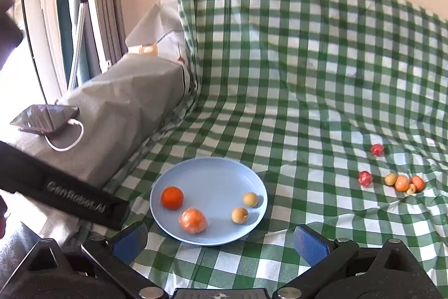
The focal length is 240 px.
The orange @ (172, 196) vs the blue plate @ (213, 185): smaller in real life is the orange.
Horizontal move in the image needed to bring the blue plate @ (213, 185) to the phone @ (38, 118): left.
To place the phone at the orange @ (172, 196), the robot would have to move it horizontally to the right in the image.
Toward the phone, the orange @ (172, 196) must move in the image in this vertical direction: up.
